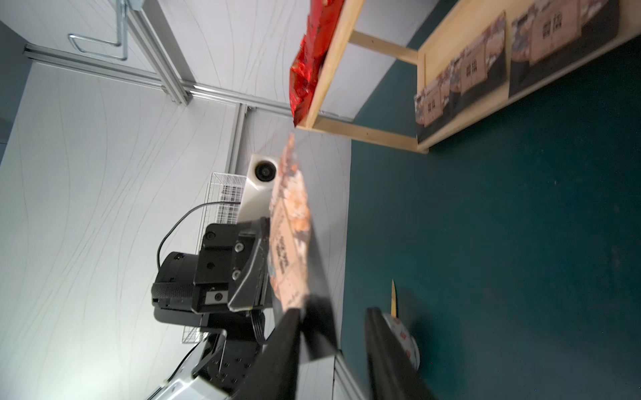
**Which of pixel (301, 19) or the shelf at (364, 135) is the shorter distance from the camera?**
the shelf at (364, 135)

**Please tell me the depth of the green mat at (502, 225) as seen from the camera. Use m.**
0.245 m

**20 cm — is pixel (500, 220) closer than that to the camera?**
nope

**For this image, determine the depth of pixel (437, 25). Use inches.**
16.0 in

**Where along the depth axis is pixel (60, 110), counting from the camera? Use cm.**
64.3 cm

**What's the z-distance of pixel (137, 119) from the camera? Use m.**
0.692 m

